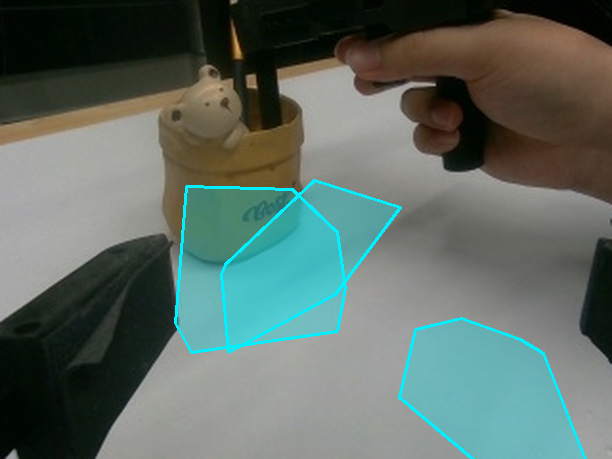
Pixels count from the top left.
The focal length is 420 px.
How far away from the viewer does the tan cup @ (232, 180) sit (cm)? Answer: It's about 21.4 cm away.
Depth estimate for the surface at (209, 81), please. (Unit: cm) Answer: Around 19.1 cm.
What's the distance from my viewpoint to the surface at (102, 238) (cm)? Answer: The camera is 26.4 cm from the surface at (102, 238).
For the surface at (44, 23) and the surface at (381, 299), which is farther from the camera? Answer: the surface at (44, 23)
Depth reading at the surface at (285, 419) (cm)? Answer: Around 17.1 cm.
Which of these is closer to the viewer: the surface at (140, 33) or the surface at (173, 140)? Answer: That would be the surface at (173, 140).
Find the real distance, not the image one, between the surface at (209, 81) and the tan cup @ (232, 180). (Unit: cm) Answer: I get 4.8 cm.
